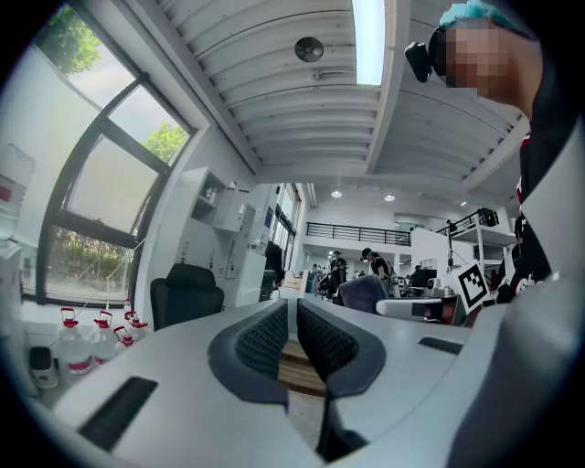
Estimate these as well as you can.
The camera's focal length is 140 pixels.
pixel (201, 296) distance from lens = 2.9 feet.
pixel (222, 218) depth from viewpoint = 3.9 feet.
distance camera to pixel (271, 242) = 11.6 feet.
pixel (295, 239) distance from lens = 17.0 feet.
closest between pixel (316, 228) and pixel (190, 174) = Pixel (190, 174).
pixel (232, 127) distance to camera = 5.2 feet.
